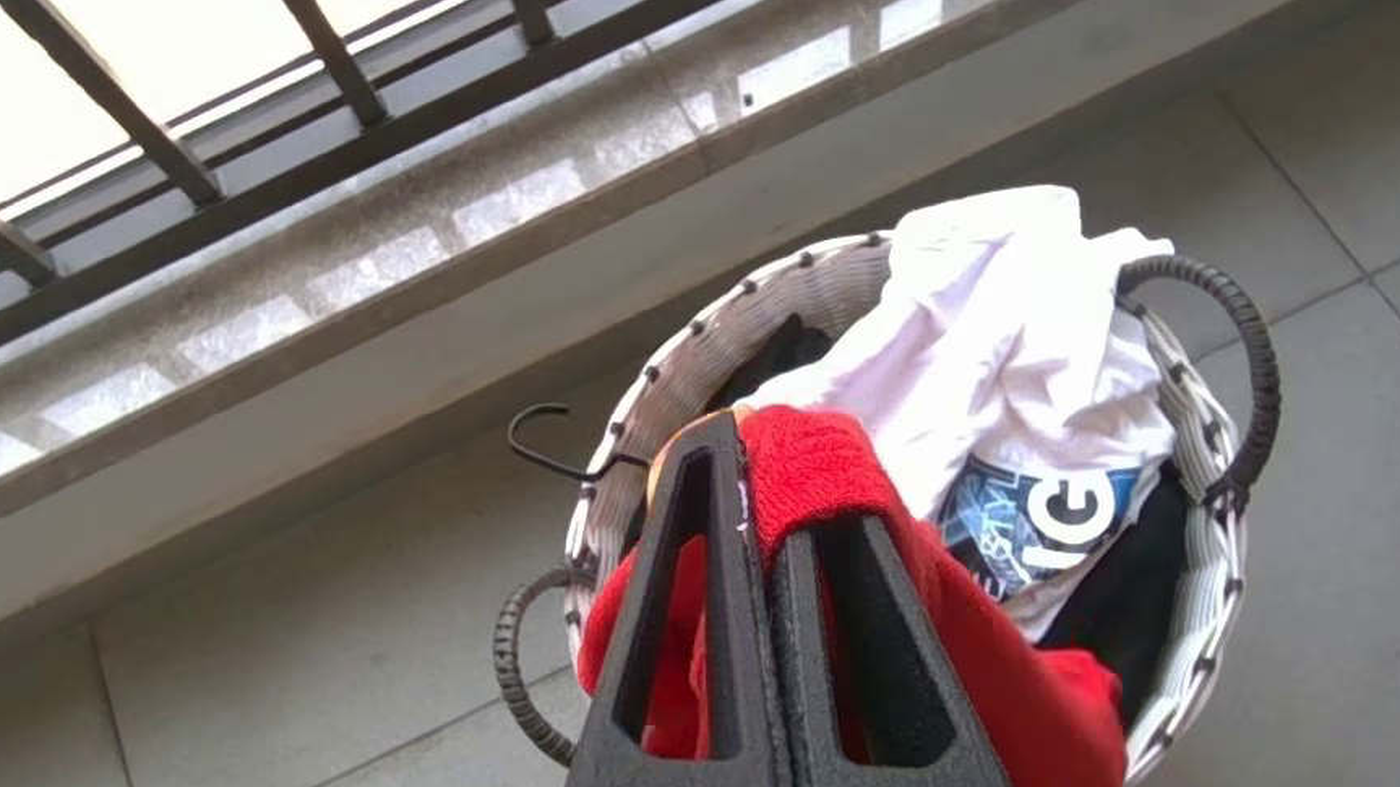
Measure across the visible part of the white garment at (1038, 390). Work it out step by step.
Actual size ≈ 18.6 cm
Edge pixels: (890, 270), (1152, 483)
Size in pixels = √((1152 − 890)² + (483 − 270)²) = 338 px
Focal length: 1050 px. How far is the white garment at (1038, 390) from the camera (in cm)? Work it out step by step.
Depth = focal length × actual size / size in pixels = 1050 × 18.6 / 338 = 57.8 cm
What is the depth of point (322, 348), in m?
0.780
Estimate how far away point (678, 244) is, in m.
0.870
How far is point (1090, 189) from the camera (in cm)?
100.2
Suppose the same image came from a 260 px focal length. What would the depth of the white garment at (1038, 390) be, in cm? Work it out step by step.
Depth = focal length × actual size / size in pixels = 260 × 18.6 / 338 = 14.3 cm
